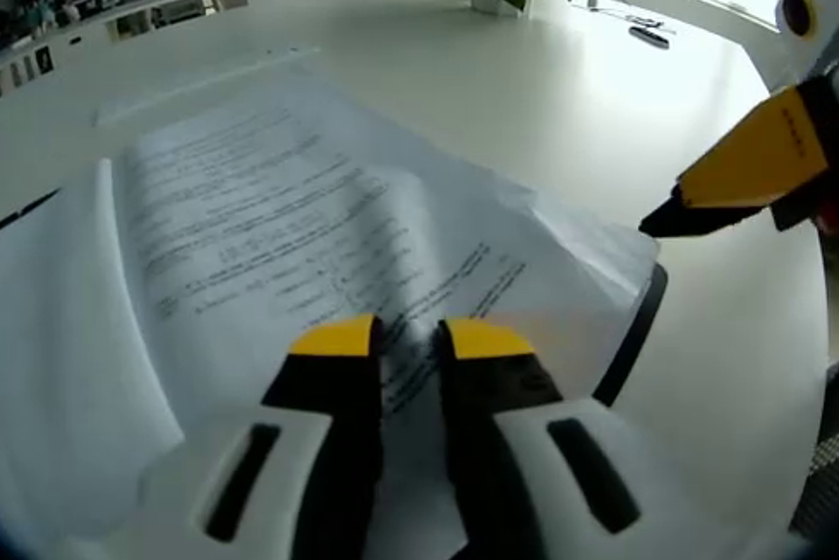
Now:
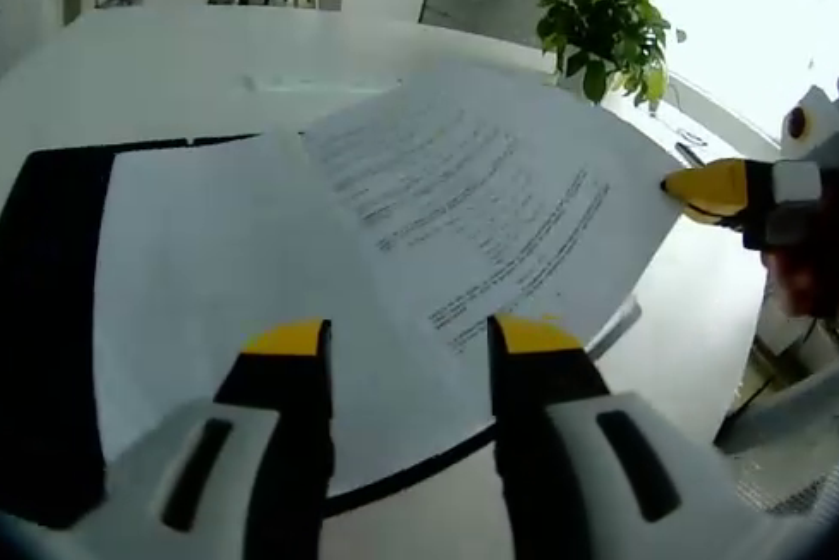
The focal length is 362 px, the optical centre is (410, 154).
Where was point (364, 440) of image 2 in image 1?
out of view
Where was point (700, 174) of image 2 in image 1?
moved
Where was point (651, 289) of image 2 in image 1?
hidden
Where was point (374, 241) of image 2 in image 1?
[155, 293]
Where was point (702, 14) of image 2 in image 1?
out of view
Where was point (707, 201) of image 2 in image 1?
moved
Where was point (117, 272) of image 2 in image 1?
out of view
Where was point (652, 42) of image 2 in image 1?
out of view
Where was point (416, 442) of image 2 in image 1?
out of view
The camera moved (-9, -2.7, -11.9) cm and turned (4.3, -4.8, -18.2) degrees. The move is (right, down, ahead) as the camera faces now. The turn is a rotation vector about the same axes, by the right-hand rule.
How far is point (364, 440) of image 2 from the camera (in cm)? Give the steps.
In image 1: out of view, so can't triangulate
Estimated depth ≈ 12.8 cm
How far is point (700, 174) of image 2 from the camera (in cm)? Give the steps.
In image 1: it moved, so can't triangulate
Estimated depth ≈ 14.0 cm
